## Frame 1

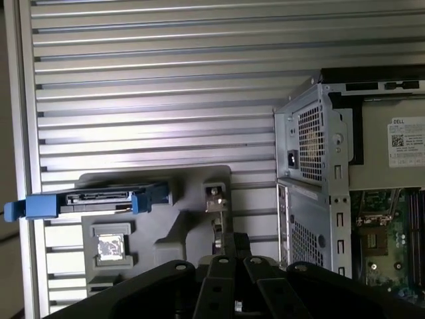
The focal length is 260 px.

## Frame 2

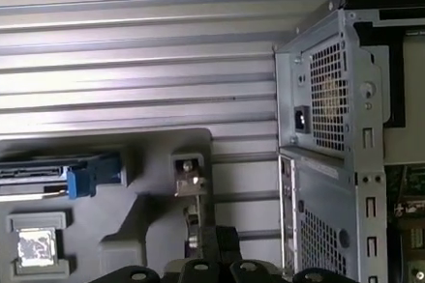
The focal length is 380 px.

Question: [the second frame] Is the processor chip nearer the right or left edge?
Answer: left

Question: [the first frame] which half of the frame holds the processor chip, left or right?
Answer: left

